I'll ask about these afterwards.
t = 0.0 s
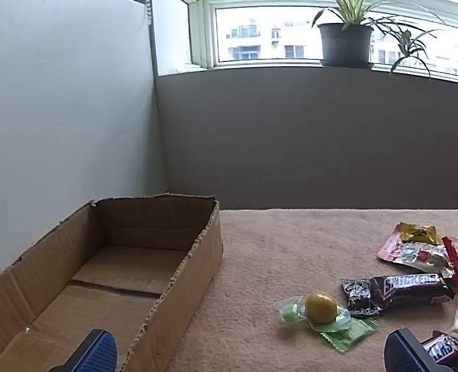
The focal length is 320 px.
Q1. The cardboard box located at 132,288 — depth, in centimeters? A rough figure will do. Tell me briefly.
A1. Close to 29 cm.

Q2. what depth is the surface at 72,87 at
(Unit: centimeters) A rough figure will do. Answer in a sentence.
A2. I'd estimate 44 cm.

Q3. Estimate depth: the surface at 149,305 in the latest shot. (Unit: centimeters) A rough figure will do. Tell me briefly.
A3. Looks like 27 cm.

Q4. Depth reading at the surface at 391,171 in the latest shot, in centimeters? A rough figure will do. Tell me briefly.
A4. Around 81 cm.

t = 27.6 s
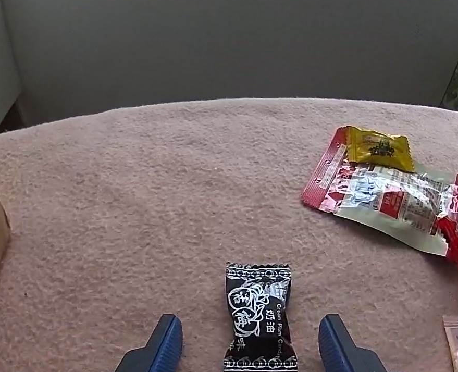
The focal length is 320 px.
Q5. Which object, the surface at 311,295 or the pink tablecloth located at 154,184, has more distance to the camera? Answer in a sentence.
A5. The pink tablecloth located at 154,184 lies farther out.

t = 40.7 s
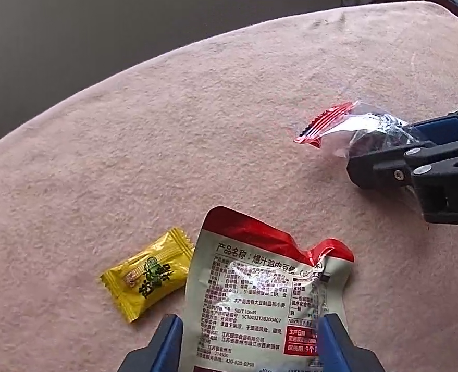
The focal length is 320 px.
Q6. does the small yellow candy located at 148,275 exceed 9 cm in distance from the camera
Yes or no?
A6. Yes

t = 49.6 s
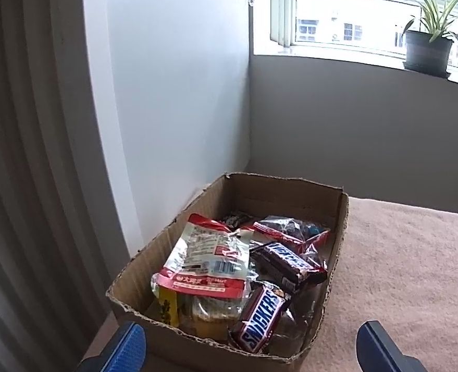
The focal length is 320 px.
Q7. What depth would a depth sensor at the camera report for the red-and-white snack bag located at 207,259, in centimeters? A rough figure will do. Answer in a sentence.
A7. The camera is 28 cm from the red-and-white snack bag located at 207,259.

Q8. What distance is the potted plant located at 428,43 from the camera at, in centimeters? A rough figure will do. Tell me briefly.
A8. Approximately 67 cm.

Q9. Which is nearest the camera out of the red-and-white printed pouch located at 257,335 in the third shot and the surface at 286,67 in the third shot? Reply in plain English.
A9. The red-and-white printed pouch located at 257,335 in the third shot, I think.

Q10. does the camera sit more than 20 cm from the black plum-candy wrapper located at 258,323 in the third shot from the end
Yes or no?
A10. No

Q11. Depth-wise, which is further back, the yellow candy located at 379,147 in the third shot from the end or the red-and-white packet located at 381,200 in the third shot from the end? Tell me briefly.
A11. The yellow candy.

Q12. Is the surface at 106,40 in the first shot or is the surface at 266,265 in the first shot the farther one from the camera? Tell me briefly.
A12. The surface at 106,40 in the first shot.

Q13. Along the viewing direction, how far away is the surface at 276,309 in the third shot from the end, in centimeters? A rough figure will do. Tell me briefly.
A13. About 12 cm.

